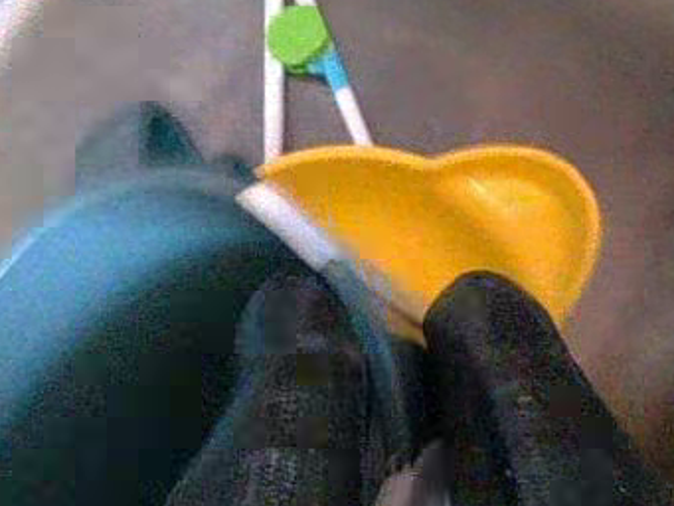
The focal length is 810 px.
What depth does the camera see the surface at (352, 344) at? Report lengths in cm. 8.1 cm.
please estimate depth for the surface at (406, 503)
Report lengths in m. 0.087 m.
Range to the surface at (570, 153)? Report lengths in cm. 27.0 cm.
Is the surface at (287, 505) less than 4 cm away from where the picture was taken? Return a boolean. False
